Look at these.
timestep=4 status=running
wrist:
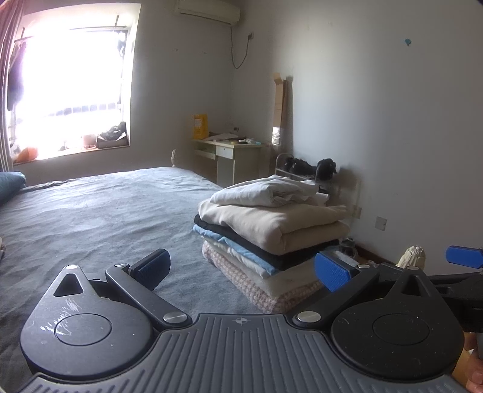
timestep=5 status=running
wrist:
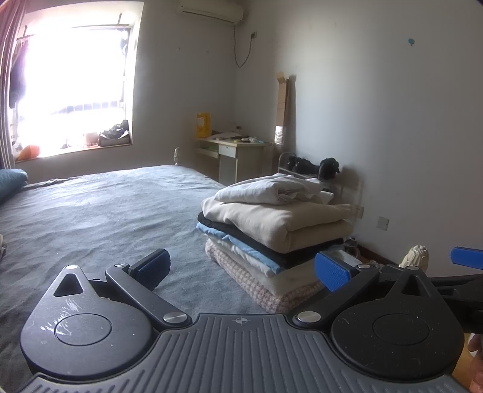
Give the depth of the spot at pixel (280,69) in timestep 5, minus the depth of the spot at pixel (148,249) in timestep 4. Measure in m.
1.244 meters.
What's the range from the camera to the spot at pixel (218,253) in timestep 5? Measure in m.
0.561 meters.
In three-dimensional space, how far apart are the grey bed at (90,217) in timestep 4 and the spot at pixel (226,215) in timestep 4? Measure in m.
0.701 meters.
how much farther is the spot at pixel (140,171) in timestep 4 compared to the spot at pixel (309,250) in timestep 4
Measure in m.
1.156 meters.
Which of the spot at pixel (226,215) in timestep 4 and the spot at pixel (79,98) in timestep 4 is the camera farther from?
The spot at pixel (79,98) in timestep 4.
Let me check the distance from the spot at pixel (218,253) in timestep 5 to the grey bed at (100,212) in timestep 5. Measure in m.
0.598 meters.
